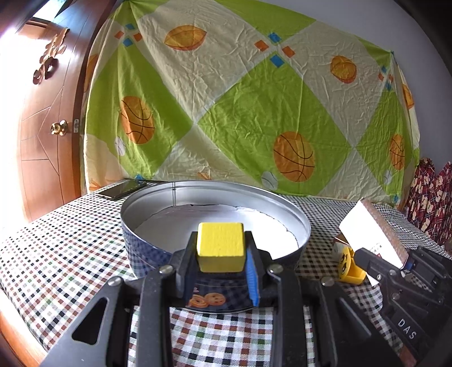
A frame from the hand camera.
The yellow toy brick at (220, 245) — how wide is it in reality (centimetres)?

About 2.9cm

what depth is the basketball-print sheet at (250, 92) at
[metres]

About 0.439m

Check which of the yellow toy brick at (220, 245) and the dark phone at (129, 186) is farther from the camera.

The dark phone

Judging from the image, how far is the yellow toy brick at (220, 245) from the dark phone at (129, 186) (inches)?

About 17.9in

